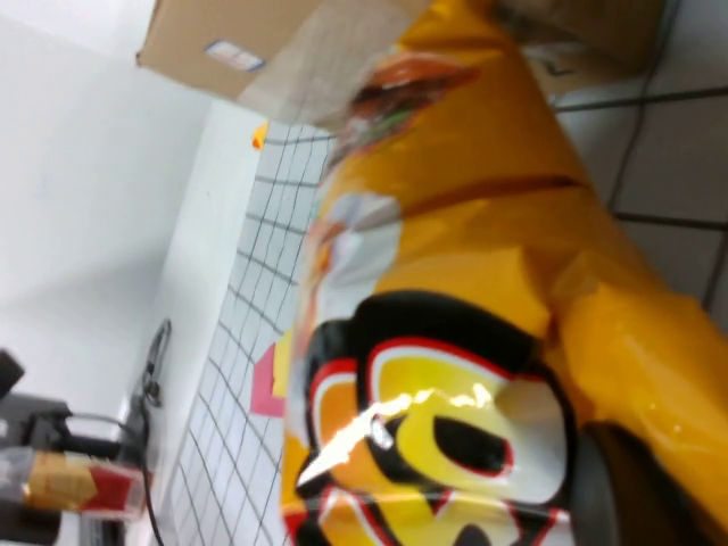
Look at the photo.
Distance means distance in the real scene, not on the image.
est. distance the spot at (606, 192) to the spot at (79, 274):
43.1 inches.
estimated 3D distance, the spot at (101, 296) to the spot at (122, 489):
19.3 inches.
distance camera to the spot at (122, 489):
31.0 inches.
